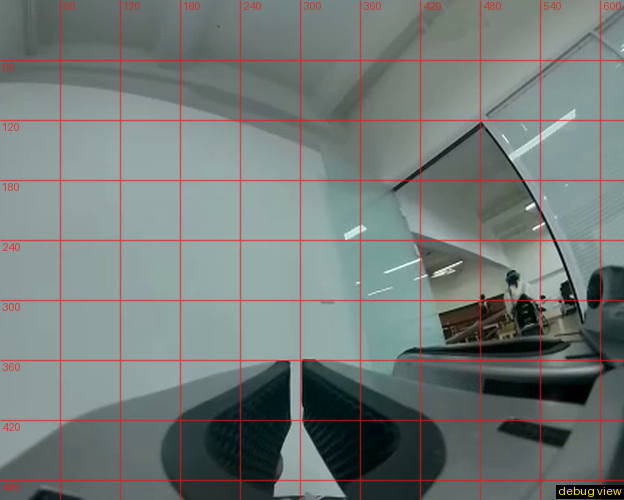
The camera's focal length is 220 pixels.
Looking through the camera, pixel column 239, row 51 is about 1501 millimeters away.
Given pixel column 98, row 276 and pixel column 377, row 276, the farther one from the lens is pixel column 377, row 276.
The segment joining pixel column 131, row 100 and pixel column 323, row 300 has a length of 1457 millimeters.
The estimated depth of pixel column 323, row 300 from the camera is 1051 millimeters.
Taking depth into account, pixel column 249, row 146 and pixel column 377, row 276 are 1061 millimeters apart.
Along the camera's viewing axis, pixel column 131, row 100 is 841 millimeters out.
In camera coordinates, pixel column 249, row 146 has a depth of 1198 millimeters.
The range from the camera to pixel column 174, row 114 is 968 millimeters.
